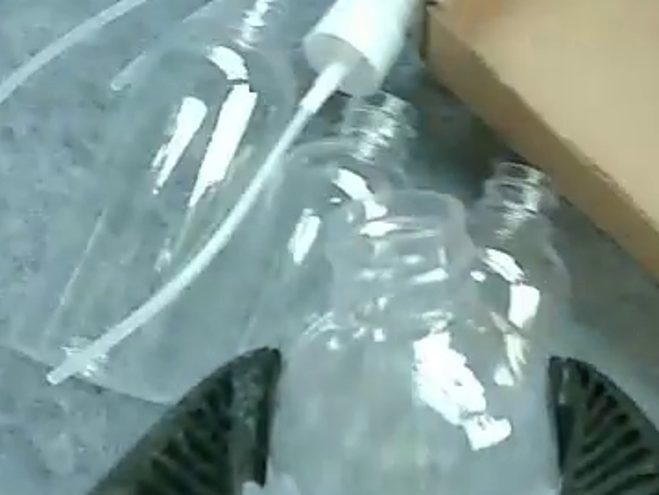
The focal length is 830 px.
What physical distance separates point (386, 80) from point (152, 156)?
0.230 ft

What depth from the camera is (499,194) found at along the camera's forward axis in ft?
0.69

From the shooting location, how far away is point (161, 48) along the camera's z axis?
25.0 centimetres

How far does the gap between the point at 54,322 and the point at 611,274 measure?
0.15 meters

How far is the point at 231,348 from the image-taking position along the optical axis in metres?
0.23

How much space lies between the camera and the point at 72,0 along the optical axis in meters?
0.25

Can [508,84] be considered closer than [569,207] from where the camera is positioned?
Yes

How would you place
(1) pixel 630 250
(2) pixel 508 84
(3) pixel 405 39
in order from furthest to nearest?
(3) pixel 405 39 > (1) pixel 630 250 > (2) pixel 508 84

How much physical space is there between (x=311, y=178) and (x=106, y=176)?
5.9 centimetres

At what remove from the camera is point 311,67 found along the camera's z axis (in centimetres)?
24.4

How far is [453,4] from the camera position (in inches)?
8.11

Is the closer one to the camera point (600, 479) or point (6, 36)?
point (600, 479)

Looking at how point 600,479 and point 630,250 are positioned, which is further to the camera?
point 630,250

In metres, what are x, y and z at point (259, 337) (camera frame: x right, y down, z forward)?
(-0.019, 0.024, 0.231)

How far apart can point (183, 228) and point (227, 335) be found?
0.108ft

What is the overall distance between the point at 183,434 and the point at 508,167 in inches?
5.57

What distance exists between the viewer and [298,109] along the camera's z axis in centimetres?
24.3

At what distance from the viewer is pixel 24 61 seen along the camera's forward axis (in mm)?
252

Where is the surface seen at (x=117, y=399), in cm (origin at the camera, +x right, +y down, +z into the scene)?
(-5.6, 4.0, 23.2)

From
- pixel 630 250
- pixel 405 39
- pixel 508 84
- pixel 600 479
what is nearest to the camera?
pixel 600 479

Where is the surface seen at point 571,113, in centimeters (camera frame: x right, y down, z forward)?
(6.9, -3.9, 23.3)

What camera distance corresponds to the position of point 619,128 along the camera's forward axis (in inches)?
9.09
